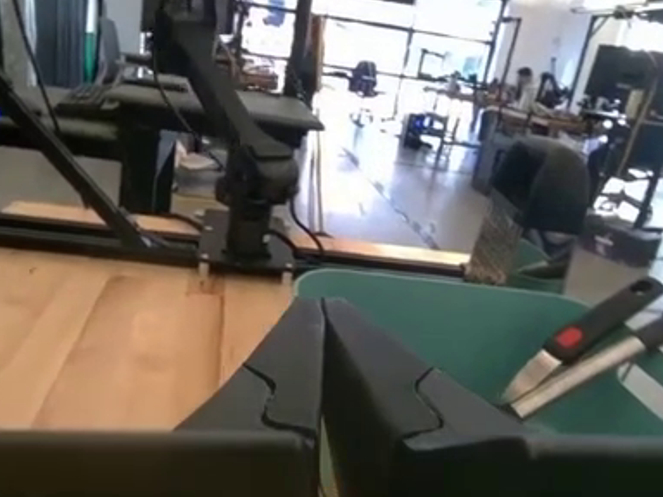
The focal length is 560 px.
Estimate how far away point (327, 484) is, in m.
0.36
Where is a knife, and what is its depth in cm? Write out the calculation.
Location: (572, 342)
Opposite edges: (503, 394), (655, 280)
Span in pixels = sqrt((655 - 503)**2 + (394 - 280)**2) = 190 px
Actual span ~ 15.3 cm
Distance from the camera = focal length * actual span / span in pixels = 560 * 15.3 / 190 = 45.1 cm
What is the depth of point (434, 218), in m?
3.60
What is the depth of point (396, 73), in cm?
489.6
